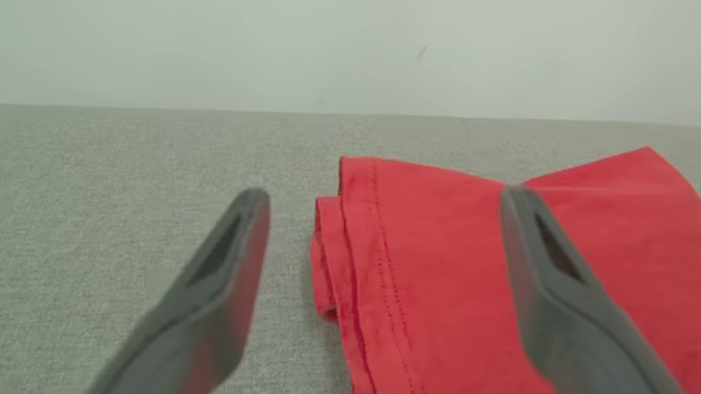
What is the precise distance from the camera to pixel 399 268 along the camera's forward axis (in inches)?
9.27

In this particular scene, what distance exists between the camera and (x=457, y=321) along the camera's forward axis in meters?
0.22

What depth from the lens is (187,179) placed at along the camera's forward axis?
13.25 inches

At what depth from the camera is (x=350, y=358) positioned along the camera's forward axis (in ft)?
0.67

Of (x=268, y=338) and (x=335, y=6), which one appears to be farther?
(x=335, y=6)

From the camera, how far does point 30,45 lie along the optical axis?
589mm

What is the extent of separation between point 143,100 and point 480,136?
1.230 ft

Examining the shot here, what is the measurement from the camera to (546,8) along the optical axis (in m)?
0.64

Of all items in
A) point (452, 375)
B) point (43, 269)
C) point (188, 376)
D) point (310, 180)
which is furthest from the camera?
point (310, 180)

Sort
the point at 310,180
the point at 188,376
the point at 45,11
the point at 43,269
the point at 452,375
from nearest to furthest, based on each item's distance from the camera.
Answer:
the point at 188,376 < the point at 452,375 < the point at 43,269 < the point at 310,180 < the point at 45,11

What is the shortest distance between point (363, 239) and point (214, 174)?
0.13 m

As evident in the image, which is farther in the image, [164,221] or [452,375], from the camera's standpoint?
[164,221]

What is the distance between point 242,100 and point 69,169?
325 mm

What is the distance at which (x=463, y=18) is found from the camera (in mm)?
631

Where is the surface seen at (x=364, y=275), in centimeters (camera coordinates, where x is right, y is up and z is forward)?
(0.6, -3.1, 23.0)

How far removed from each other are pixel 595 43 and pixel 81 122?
55.6cm

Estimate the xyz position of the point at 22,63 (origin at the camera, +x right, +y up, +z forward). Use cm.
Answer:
(-33.4, 13.6, 59.6)

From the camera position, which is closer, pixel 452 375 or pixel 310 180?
pixel 452 375

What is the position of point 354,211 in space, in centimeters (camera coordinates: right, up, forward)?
(0.1, -0.7, 25.9)

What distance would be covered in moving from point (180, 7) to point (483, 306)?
1.607ft

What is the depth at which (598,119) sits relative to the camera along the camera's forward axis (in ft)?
2.35

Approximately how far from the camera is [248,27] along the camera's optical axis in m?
0.61

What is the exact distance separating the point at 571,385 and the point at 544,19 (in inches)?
25.27
